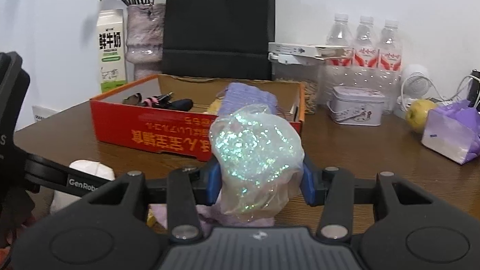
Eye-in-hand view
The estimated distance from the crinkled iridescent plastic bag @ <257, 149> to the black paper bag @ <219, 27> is 45.0 cm.
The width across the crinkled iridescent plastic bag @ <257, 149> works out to 4.0 cm.
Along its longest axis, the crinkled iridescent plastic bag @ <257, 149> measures 6.0 cm.
